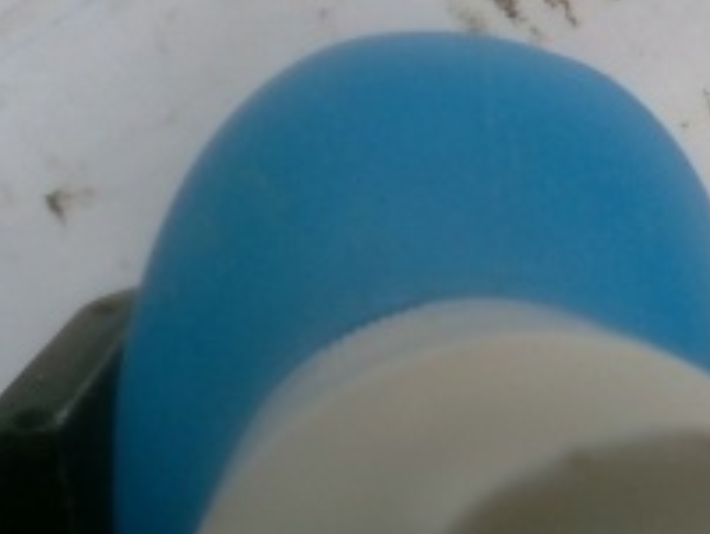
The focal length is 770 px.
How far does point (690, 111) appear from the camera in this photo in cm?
21.9

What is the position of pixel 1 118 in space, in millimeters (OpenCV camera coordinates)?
(-97, -40, 211)

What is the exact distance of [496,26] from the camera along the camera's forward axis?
0.215m

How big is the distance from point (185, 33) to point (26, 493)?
0.164 m

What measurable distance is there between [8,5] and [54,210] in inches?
2.19

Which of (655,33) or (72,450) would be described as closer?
(72,450)

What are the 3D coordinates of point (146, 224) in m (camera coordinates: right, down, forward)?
(-0.059, -0.012, 0.216)

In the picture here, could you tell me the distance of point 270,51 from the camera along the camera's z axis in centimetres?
21.3

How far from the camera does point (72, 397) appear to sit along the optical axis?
7.8cm

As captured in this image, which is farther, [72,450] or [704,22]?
[704,22]

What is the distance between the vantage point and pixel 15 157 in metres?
0.212

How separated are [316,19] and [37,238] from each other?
0.323ft

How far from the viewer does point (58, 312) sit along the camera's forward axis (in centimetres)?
21.6

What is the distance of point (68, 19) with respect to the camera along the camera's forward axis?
209 millimetres

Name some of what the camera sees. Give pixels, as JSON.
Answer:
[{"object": "blue bottle", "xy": [425, 242]}]

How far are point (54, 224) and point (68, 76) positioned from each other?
0.041 metres

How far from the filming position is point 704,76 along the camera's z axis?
0.218 metres
